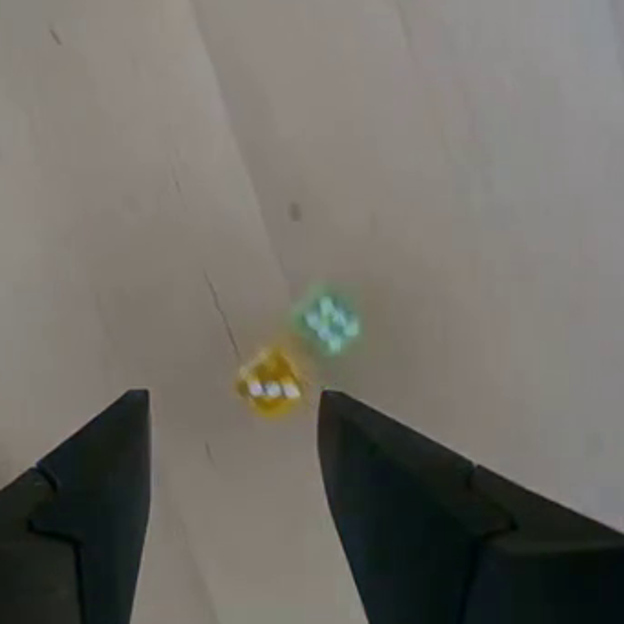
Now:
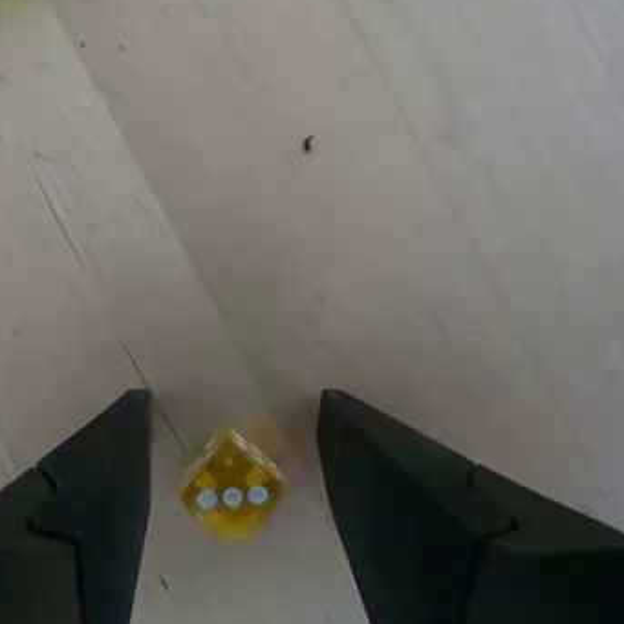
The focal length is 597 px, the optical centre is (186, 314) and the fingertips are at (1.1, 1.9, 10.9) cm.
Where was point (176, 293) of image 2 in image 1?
[247, 242]
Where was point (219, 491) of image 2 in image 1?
[264, 385]
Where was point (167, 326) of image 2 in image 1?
[236, 265]
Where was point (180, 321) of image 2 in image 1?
[245, 263]
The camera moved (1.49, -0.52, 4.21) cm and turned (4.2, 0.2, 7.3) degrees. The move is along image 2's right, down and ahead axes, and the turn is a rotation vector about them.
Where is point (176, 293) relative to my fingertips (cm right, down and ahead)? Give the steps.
Match in image 1: (247, 242)
Lens distortion: small
Without the rotation = (247, 242) rotated by (-4.2, -0.2, -7.3) degrees = (238, 279)
Shift in x = 238 - 176 = 62 px
Pixels from centre = 238 - 186 = 52 px
Depth = (focal length · move right - pixels from centre · move ahead) / shift = (597 · 1.49 - 52 · 4.21) / 62 = (889.53 - 218.92) / 62 = 670.61 / 62 = 10.8 cm
Right of the camera = (x - centre x) · depth / focal length = (176 - 186) · 10.8 / 597 = -0.2 cm
Down from the camera = (y - centre y) · depth / focal length = (293 - 314) · 10.8 / 597 = -0.4 cm
From the fingertips = (right, down, depth) - fingertips = (-0.2, -0.4, 10.8) - (1.1, 1.9, 10.9) = (-1.3, -2.3, -0.1) cm
Between the fingers? no
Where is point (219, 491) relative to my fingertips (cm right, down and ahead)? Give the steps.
Match in image 1: (264, 385)
Lens distortion: small
Without the rotation = (264, 385) rotated by (-4.2, -0.2, -7.3) degrees = (274, 419)
Shift in y = 419 - 491 = -72 px
Pixels from centre = 419 - 314 = 105 px
Depth = (focal length · move down - pixels from centre · move ahead) / shift = (597 · (-0.52) - 105 · 4.21) / (-72) = (-310.44 - 442.05) / (-72) = -752.49 / (-72) = 10.5 cm
Right of the camera = (x - centre x) · depth / focal length = (219 - 186) · 10.5 / 597 = 0.6 cm
Down from the camera = (y - centre y) · depth / focal length = (491 - 314) · 10.5 / 597 = 3.1 cm
From the fingertips = (right, down, depth) - fingertips = (0.6, 3.1, 10.5) - (1.1, 1.9, 10.9) = (-0.5, 1.2, -0.4) cm
Between the fingers? yes
